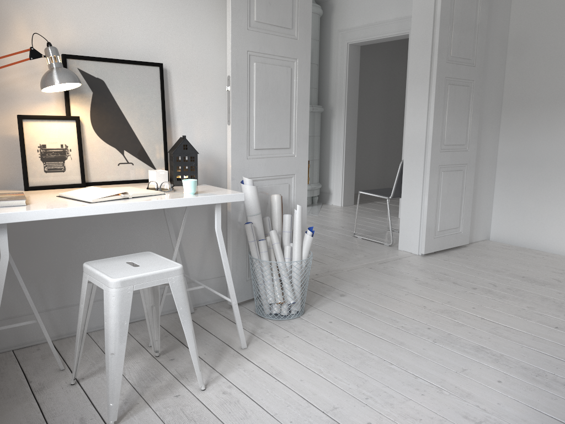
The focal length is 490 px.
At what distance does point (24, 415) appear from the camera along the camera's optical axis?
5.99 ft

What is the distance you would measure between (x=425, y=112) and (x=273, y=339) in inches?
95.9

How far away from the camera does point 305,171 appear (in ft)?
10.6

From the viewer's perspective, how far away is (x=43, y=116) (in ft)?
7.24

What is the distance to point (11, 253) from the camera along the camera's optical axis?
7.52 ft

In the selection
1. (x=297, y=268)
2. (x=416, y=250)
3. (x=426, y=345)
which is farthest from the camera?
(x=416, y=250)

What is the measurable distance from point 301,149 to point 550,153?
8.37 ft

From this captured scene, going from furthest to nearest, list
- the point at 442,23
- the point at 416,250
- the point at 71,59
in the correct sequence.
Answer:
the point at 416,250, the point at 442,23, the point at 71,59

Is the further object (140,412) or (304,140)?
(304,140)

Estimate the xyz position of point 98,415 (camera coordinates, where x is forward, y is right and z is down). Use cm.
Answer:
(183, -69, 77)

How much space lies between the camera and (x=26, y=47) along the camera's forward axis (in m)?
2.21

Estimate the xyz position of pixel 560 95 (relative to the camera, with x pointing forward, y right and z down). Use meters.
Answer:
(4.24, 2.41, -1.00)

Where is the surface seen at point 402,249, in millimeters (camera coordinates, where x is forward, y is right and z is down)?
(4346, 1066, 346)

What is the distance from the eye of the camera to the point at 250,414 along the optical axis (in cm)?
186

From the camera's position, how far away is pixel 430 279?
355cm

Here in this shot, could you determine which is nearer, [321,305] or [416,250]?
[321,305]

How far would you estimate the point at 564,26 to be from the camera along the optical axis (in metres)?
4.17

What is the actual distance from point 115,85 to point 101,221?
69 cm

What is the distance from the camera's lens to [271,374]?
2.16 m

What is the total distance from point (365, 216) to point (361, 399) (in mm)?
4161

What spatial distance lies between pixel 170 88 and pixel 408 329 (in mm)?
1839

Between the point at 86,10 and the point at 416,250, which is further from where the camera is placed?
the point at 416,250

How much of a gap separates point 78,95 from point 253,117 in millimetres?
958
